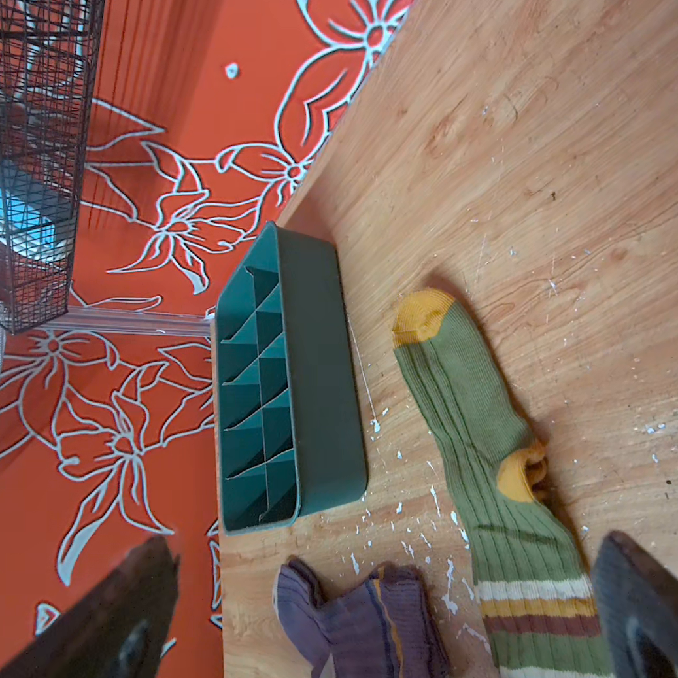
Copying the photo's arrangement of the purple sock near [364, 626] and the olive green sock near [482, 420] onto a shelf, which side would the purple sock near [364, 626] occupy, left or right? left
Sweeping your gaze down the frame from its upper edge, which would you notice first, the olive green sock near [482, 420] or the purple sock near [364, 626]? the olive green sock
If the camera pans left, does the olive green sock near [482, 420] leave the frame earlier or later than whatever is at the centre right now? earlier
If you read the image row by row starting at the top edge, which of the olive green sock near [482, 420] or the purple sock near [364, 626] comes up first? the olive green sock
